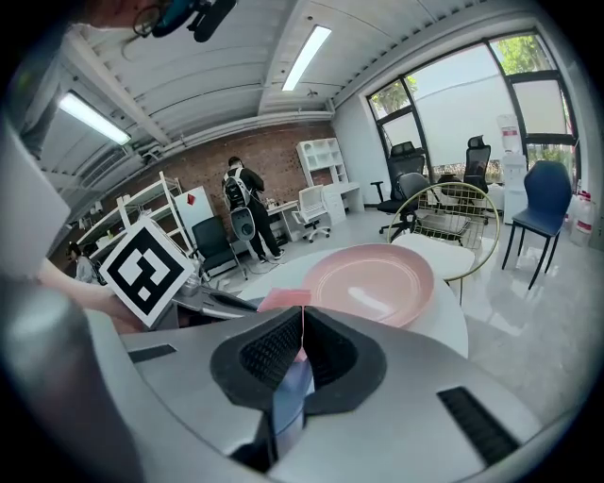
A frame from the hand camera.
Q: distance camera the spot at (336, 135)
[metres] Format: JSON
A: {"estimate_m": 3.179}
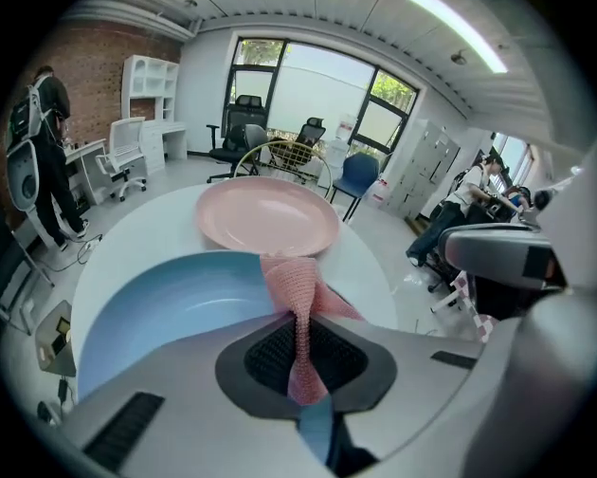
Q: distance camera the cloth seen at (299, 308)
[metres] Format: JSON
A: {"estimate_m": 0.082}
